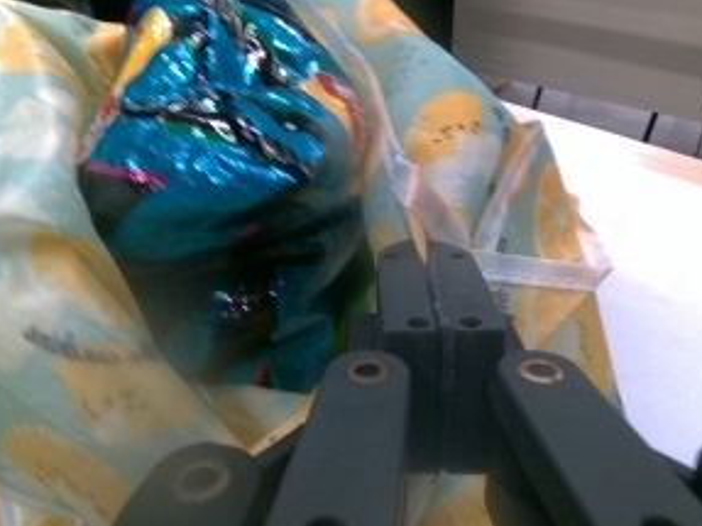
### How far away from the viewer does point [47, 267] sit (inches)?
I'd estimate 3.8 inches.

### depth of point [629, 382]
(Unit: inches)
11.0 inches, roughly.

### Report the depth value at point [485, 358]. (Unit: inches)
Roughly 3.2 inches.

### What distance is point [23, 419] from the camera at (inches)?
Roughly 3.4 inches.

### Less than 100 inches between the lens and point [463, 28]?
Yes

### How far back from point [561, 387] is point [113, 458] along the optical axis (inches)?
Around 0.8 inches, I think.

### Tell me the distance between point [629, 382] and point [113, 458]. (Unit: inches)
That's roughly 10.7 inches.

